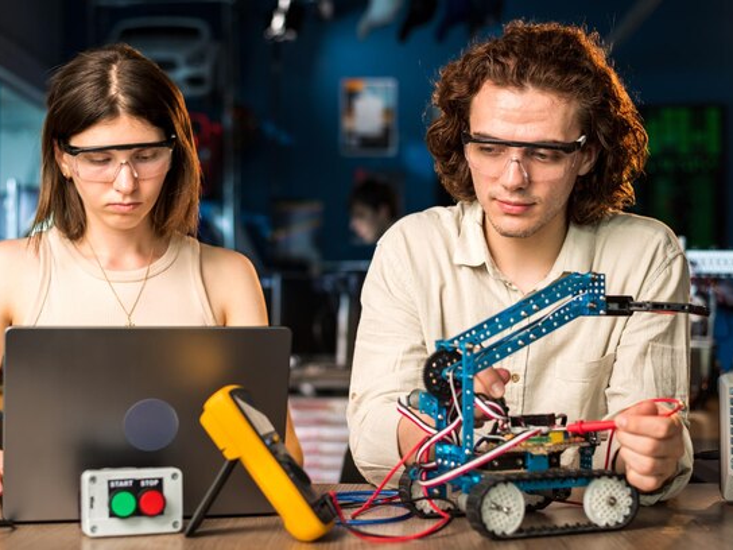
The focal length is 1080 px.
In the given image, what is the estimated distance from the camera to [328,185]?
6808 millimetres

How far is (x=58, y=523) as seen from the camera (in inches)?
53.3

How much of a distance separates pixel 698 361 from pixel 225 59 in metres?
4.43

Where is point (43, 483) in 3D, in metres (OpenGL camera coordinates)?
(-0.40, -0.26, -1.34)

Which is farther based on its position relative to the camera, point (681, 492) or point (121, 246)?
point (121, 246)

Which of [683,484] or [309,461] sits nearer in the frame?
[683,484]

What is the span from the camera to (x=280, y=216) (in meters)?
6.79

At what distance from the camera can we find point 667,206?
259 inches

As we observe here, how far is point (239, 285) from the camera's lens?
82.2 inches

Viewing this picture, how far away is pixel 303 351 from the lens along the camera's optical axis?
4.76 meters

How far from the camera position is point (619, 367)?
175 cm

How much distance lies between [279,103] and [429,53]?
994mm

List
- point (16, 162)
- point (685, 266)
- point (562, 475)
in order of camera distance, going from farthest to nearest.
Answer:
point (16, 162) > point (685, 266) > point (562, 475)

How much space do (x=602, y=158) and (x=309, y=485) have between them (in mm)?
968

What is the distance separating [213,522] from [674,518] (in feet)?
2.00

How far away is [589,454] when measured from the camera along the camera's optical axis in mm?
1380

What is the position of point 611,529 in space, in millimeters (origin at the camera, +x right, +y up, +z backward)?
(304, -315, -1341)

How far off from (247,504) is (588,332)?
27.5 inches

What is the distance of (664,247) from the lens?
6.10 feet

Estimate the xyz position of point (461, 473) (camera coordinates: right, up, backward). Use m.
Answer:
(0.11, -0.24, -1.29)

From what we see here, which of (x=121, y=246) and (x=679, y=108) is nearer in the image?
(x=121, y=246)

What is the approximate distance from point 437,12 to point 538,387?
5.23m

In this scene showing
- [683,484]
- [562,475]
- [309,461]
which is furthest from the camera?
[309,461]
